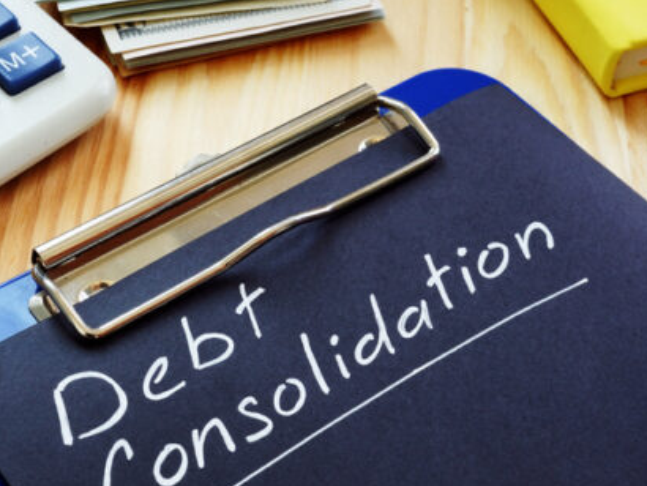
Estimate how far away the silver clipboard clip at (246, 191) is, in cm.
26.4
